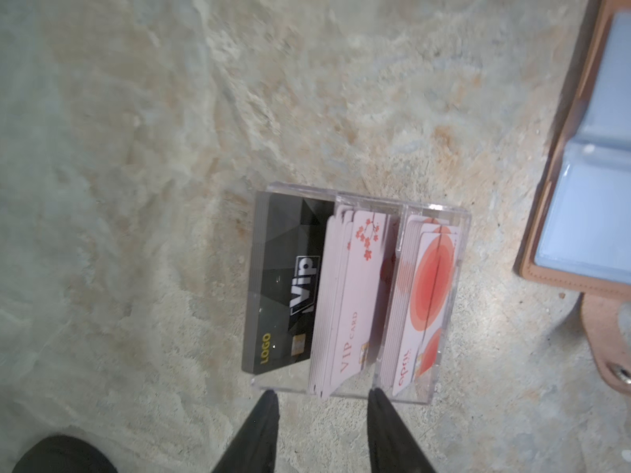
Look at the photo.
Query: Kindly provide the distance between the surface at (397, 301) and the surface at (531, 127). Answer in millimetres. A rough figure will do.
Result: 130 millimeters
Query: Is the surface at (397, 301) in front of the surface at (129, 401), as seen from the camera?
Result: yes
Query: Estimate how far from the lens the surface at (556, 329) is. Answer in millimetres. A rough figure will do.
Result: 166 millimeters
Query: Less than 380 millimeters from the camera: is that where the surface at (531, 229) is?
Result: yes
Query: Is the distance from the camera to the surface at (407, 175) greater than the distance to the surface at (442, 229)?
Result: yes
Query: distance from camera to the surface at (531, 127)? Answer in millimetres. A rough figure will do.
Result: 157 millimeters
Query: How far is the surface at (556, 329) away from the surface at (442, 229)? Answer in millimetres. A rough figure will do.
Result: 109 millimeters
